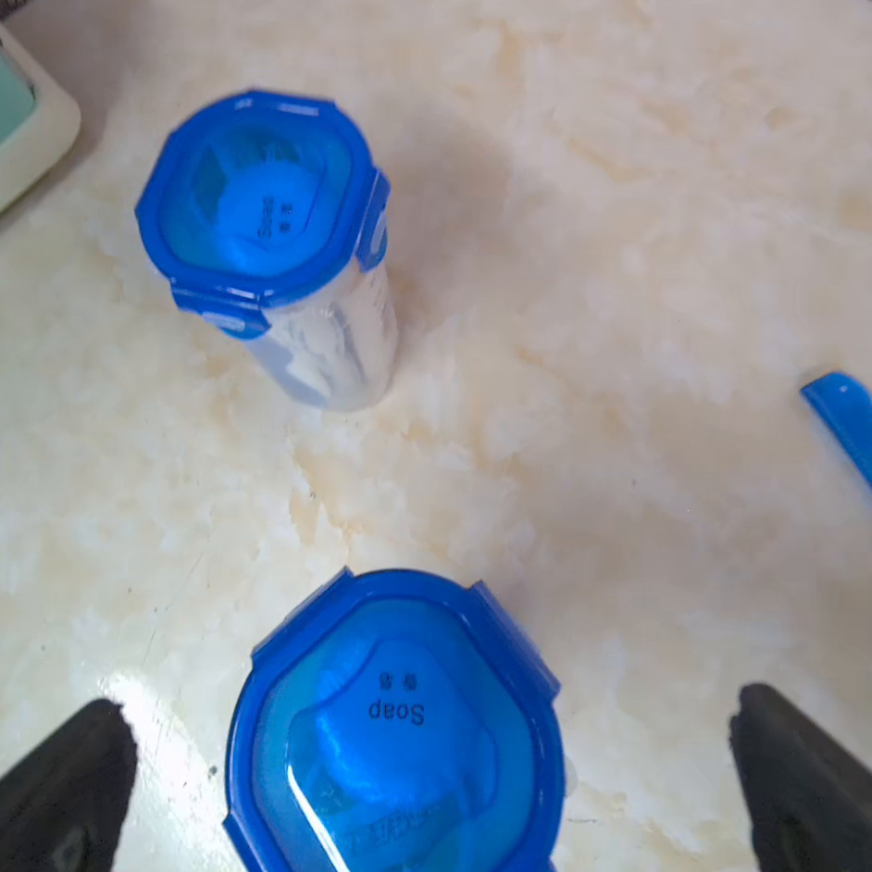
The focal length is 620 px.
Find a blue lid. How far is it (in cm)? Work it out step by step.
Position in the image: (394, 756)
Endpoints: (228, 760), (562, 760)
Apparent span = 562 − 228 = 334 px
Physical span ≈ 8.5 cm
Distance from the camera = focal length × physical span / apparent span = 620 × 8.5 / 334 = 15.8 cm
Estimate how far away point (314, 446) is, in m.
0.34
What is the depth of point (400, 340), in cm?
35.7
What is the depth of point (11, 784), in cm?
7.5
